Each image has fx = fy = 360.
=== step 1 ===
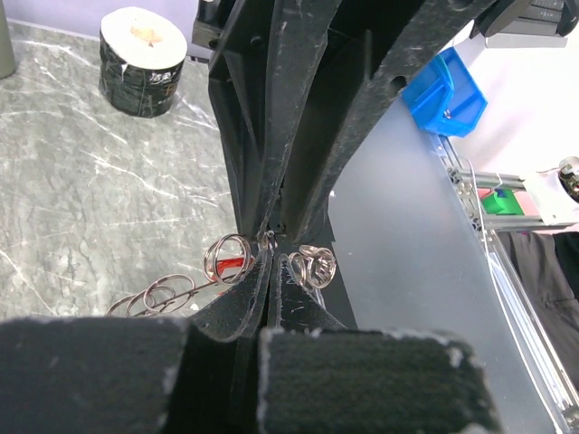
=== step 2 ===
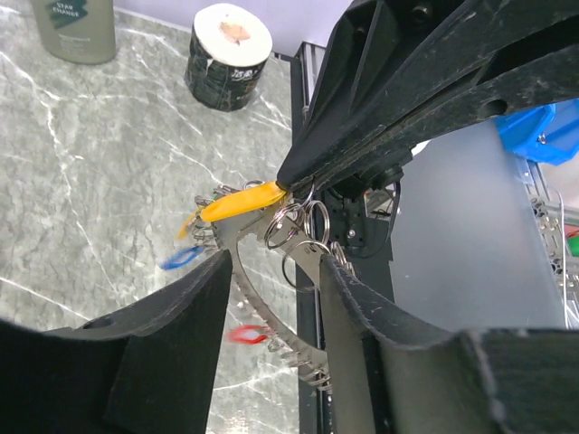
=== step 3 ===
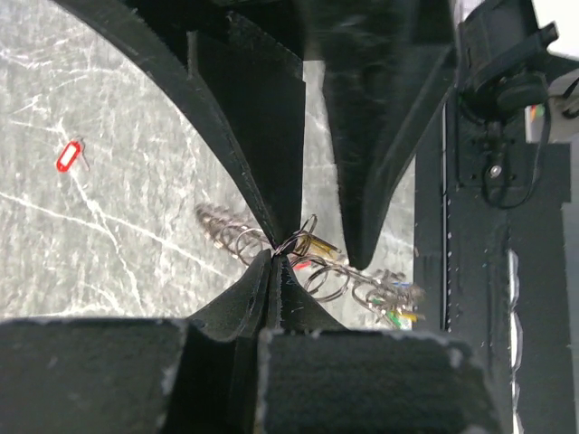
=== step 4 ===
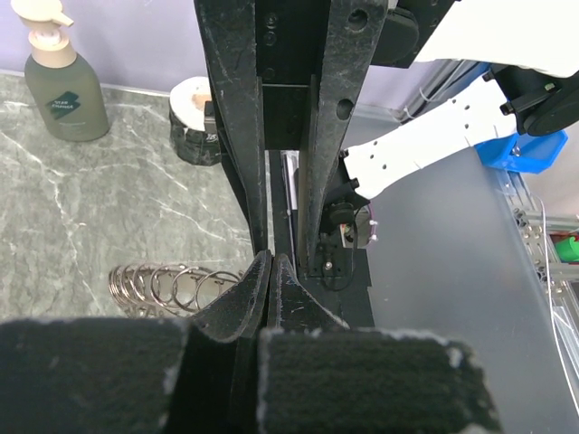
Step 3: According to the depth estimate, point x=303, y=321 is 7.8 centimeters from the camera.
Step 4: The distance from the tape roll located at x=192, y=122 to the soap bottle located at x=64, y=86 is 16.5 centimeters.
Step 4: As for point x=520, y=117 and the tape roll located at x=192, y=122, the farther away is the tape roll located at x=192, y=122.
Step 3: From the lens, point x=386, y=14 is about 6.3 centimeters away.
